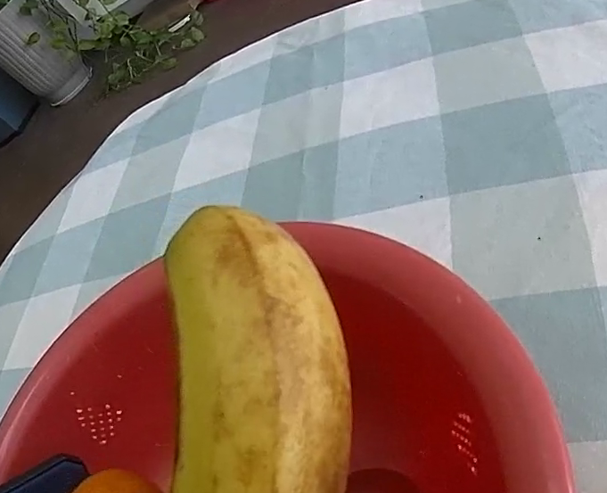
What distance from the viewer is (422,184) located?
0.764ft

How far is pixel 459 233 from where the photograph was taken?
0.207 metres

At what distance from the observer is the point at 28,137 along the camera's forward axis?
6.993ft

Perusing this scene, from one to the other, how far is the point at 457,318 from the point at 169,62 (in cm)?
181.6

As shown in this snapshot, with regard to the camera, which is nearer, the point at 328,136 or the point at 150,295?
the point at 150,295

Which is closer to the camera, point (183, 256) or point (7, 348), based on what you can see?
point (183, 256)

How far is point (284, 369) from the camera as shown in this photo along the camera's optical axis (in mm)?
93

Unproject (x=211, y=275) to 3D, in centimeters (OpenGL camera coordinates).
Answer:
(-1.8, -0.6, -10.4)

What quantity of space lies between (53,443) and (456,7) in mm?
318

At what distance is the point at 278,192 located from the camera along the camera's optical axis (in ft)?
0.899

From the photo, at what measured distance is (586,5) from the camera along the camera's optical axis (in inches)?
10.20

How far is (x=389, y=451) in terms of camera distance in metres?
0.153

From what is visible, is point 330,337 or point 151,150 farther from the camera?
point 151,150

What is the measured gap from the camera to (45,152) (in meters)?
1.921

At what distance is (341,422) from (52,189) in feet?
5.926

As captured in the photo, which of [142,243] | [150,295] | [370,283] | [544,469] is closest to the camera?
[544,469]

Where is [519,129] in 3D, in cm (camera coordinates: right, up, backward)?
(9.5, 5.5, -22.6)

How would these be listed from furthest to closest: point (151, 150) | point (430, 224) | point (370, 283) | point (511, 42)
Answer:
point (151, 150), point (511, 42), point (430, 224), point (370, 283)

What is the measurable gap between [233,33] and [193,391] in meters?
1.726

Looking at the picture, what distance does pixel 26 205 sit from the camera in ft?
5.690

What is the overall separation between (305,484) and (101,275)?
0.247 m

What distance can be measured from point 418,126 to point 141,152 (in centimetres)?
20.2

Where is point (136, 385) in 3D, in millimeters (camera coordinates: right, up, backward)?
(-62, -51, -192)
